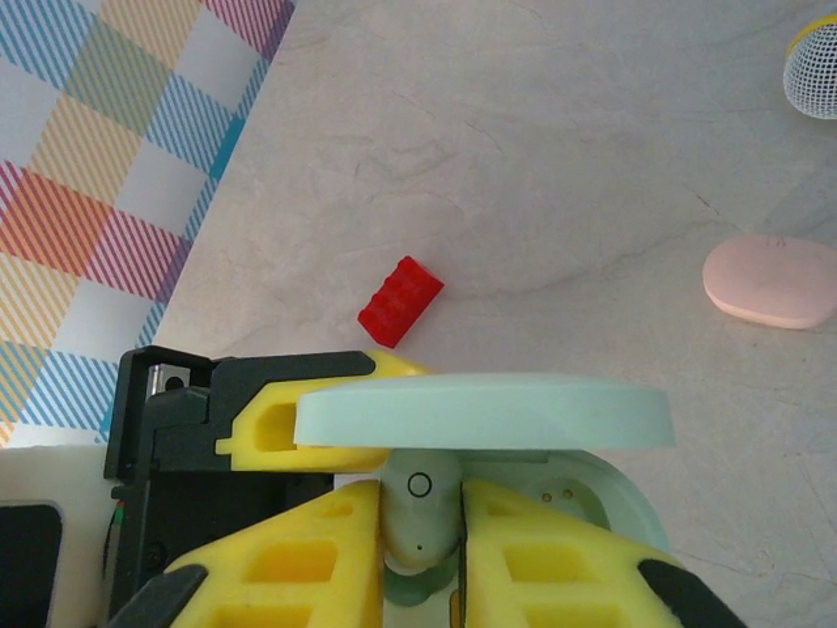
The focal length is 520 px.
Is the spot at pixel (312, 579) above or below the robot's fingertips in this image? Below
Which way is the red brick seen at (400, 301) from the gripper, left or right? left
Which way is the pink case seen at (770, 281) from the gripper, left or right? right
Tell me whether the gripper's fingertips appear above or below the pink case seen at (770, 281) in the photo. Below
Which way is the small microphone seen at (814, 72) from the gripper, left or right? right
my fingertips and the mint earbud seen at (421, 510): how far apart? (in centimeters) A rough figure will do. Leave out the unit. 1
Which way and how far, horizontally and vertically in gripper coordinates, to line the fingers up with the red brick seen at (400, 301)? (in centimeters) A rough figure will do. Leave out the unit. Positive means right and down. [-1, 8]
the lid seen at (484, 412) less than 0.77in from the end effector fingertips No
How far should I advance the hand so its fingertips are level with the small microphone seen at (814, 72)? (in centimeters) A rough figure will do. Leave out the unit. 21
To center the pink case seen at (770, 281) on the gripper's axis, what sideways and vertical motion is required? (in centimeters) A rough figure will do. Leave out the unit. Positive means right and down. [17, 2]
